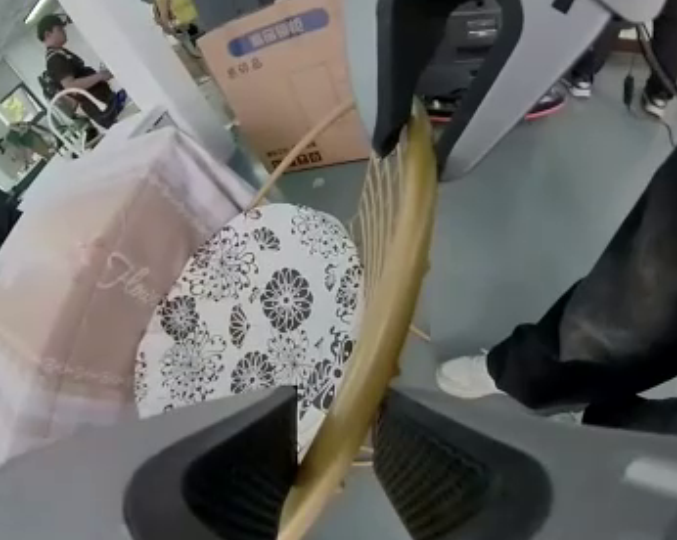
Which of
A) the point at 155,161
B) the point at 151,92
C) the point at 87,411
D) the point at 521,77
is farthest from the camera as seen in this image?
the point at 151,92

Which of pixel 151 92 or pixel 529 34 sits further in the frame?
pixel 151 92

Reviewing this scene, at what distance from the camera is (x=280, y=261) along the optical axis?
17.06 inches

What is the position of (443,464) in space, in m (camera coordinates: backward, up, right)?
(-0.064, -0.048, 0.025)

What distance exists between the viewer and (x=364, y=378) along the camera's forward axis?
0.096m

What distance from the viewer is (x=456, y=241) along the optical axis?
3.014 feet

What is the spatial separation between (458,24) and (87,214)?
4.040 ft

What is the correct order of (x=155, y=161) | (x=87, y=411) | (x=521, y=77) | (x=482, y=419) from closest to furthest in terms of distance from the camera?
(x=482, y=419) → (x=521, y=77) → (x=87, y=411) → (x=155, y=161)

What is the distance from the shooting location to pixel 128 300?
39.9 cm

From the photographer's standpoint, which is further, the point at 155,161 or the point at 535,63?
the point at 155,161

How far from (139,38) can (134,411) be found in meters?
1.445

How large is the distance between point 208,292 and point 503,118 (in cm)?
48.2

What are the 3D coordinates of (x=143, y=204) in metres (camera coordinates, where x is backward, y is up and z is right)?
(-0.409, 0.099, -0.307)

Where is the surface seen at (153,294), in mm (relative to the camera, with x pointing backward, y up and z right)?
(-443, -44, -305)

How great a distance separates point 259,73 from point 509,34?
1136 millimetres

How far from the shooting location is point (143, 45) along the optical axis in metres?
0.949

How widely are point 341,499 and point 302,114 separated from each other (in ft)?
4.181

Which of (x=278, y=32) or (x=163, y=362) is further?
(x=278, y=32)

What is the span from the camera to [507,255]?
0.846 m

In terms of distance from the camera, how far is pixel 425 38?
0.374 ft

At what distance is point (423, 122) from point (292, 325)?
12.56 inches

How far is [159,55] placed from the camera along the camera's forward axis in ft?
3.385

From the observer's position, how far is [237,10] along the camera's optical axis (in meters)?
0.881
